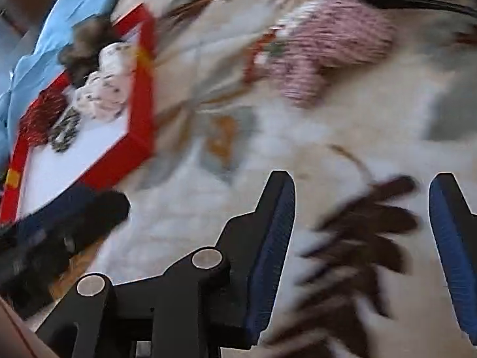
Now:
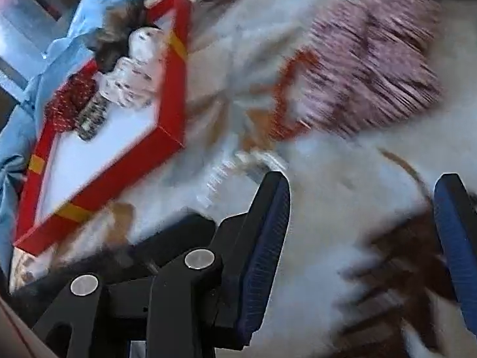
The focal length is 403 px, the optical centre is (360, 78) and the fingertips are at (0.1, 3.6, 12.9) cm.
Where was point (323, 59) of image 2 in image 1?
[279, 68]
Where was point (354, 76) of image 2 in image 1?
[306, 81]
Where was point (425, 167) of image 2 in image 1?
[369, 158]
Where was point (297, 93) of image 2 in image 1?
[256, 99]
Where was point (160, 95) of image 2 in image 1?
[130, 106]
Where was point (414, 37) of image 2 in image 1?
[359, 45]
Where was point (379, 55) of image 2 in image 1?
[328, 62]
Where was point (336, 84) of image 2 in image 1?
[290, 90]
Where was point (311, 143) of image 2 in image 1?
[269, 143]
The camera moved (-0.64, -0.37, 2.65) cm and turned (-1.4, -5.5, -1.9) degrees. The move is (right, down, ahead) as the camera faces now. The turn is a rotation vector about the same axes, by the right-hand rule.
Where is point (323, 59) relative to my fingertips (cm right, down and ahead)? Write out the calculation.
In image 1: (279, 68)
Lens distortion: small
With the camera's turn undone = (279, 68) rotated by (1.4, 5.5, 1.9) degrees = (319, 56)
Disparity in x = 319 − 323 = -4 px, too small to triangulate
Depth by eye ≈ 23.1 cm
Right of the camera = (x − centre x) × depth / focal length = (323 − 360) × 23.1 / 403 = -2.1 cm
Down from the camera = (y − centre y) × depth / focal length = (59 − 78) × 23.1 / 403 = -1.1 cm
From the fingertips = (right, down, depth) − fingertips = (-2.1, -1.1, 23.1) − (0.1, 3.6, 12.9) = (-2.2, -4.7, 10.2) cm
If I closed now, would that point be between the fingertips? no
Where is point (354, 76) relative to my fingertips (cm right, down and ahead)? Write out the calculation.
In image 1: (306, 81)
Lens distortion: small
With the camera's turn undone = (306, 81) rotated by (1.4, 5.5, 1.9) degrees = (345, 70)
Disparity in x = 345 − 354 = -9 px, too small to triangulate
Depth by eye ≈ 21.0 cm
Right of the camera = (x − centre x) × depth / focal length = (354 − 360) × 21.0 / 403 = -0.3 cm
Down from the camera = (y − centre y) × depth / focal length = (76 − 78) × 21.0 / 403 = -0.1 cm
From the fingertips = (right, down, depth) − fingertips = (-0.3, -0.1, 21.0) − (0.1, 3.6, 12.9) = (-0.4, -3.7, 8.1) cm
If I closed now, would that point be between the fingertips? no
